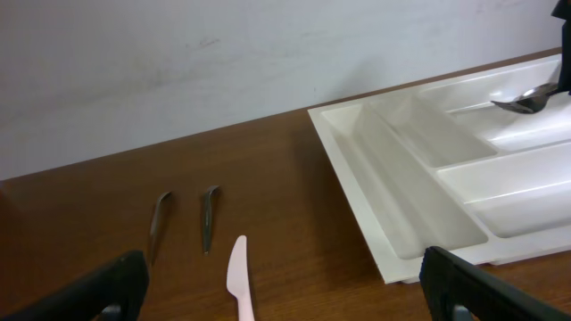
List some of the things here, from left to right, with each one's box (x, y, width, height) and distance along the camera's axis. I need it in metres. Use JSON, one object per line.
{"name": "dark metal utensil", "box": [147, 192, 24, 76], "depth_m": 0.398}
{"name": "dark metal utensil", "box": [203, 185, 16, 70], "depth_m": 0.375}
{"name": "pink knife", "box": [227, 235, 27, 86], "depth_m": 0.292}

